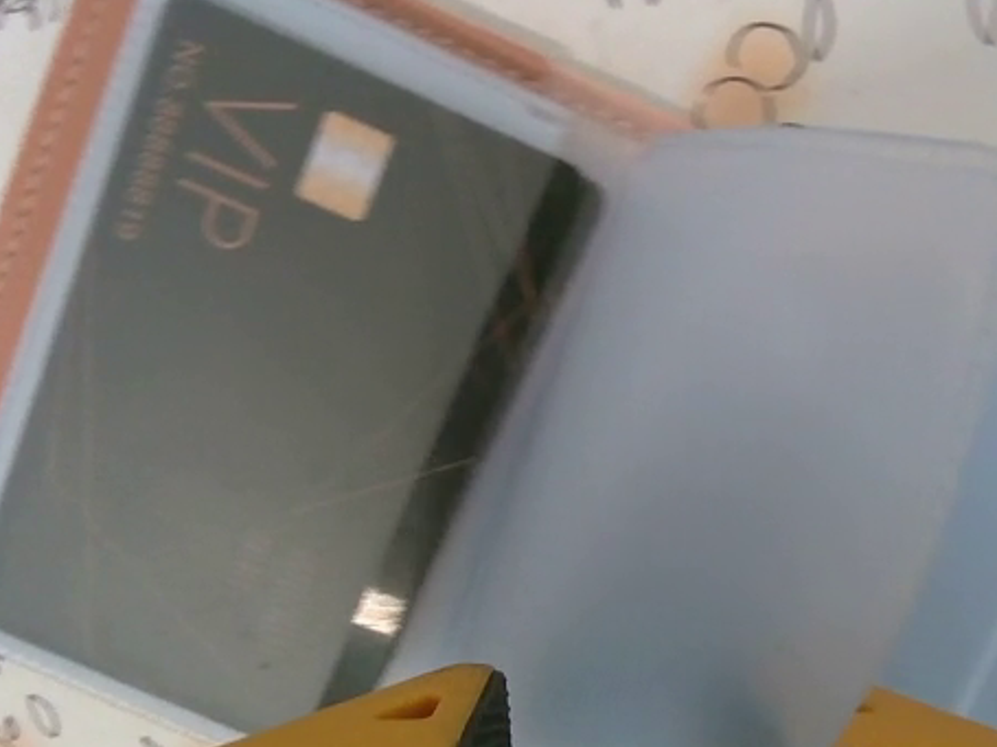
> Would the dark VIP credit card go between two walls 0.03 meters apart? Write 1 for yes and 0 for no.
0
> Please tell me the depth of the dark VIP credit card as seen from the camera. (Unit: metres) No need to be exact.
0.11 meters.
